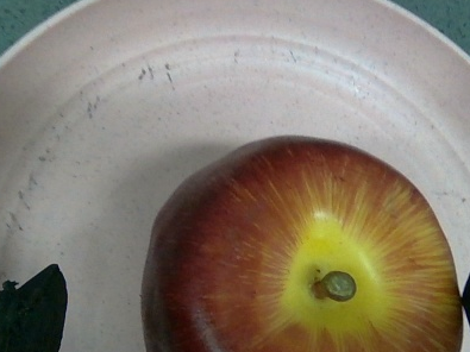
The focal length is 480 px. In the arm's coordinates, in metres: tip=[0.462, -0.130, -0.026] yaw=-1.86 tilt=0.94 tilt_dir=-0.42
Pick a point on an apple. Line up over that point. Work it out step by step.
Apple: at (301, 302)
Where the gripper would land: (262, 282)
Offset right in the image ≈ 0.007 m
Offset up in the image ≈ -0.005 m
Image right, in the arm's axes = (cos(yaw), sin(yaw)) = (cos(-1.86), sin(-1.86)) = (-0.285, -0.958)
Image up, in the arm's axes = (-sin(yaw), cos(yaw)) = (0.958, -0.285)
Move = offset right × image right + offset up × image up = 0.007 × (-0.285, -0.958) + (-0.005) × (0.958, -0.285) = (-0.007, -0.005) m
Target = tip + move = (0.462, -0.130) + (-0.007, -0.005) = (0.455, -0.135) m
Length of the move = √((-0.007)² + (-0.005)²) = 0.009 m
Lined up before the move (within 0.02 m)? 0.009 < 0.02, so yes
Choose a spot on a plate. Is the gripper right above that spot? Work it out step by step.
Plate: at (133, 131)
Where the gripper would land: (262, 282)
Offset right in the image ≈ -0.030 m
Offset up in the image ≈ 0.063 m
Image right, in the arm's axes = (cos(yaw), sin(yaw)) = (cos(-1.86), sin(-1.86)) = (-0.285, -0.958)
Image up, in the arm's axes = (-sin(yaw), cos(yaw)) = (0.958, -0.285)
Move = offset right × image right + offset up × image up = -0.030 × (-0.285, -0.958) + 0.063 × (0.958, -0.285) = (0.069, 0.011) m
Target = tip + move = (0.462, -0.130) + (0.069, 0.011) = (0.531, -0.119) m
Length of the move = √(0.069² + 0.011²) = 0.070 m
Lined up (within 0.02 m)? 0.070 ≥ 0.02, so no
